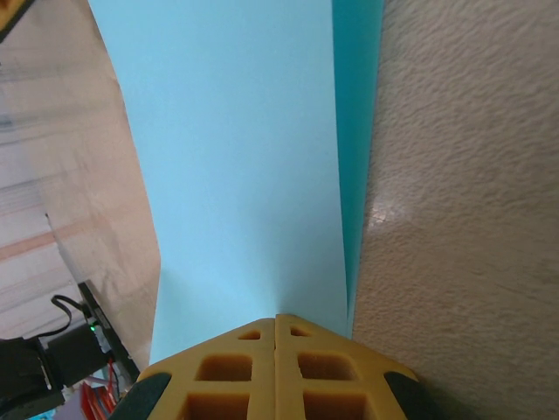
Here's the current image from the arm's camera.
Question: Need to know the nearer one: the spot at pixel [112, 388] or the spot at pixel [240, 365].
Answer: the spot at pixel [240, 365]

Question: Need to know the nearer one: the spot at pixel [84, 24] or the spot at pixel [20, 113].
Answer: the spot at pixel [84, 24]

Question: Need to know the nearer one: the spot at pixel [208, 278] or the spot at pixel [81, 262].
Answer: the spot at pixel [208, 278]

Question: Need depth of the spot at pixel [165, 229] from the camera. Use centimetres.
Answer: 13.2 cm

